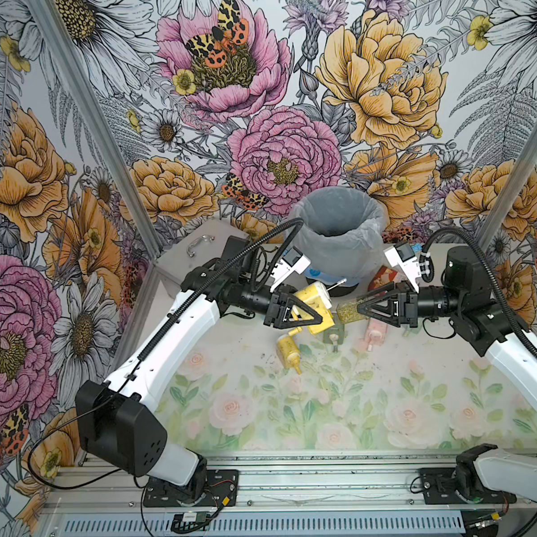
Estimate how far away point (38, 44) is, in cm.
72.8
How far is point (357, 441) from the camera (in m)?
0.826
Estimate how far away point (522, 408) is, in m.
0.866
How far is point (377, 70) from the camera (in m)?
0.835
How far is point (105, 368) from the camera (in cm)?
97.6
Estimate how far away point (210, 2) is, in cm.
73.8
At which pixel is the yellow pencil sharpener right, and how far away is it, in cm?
(289, 352), 88.3 cm
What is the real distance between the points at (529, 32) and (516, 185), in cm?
41.2
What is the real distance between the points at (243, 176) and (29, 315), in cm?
64.9
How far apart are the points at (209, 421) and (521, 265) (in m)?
1.013
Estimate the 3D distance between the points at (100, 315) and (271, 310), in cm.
61.0
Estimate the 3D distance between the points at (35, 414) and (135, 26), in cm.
87.2
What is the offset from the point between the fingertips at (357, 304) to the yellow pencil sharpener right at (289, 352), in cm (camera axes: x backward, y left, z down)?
-24.0, 14.1, 14.3
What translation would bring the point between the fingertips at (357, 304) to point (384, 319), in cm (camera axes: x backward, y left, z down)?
3.9, -4.2, 2.2
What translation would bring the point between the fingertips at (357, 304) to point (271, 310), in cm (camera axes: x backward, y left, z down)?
3.6, 15.9, 0.7
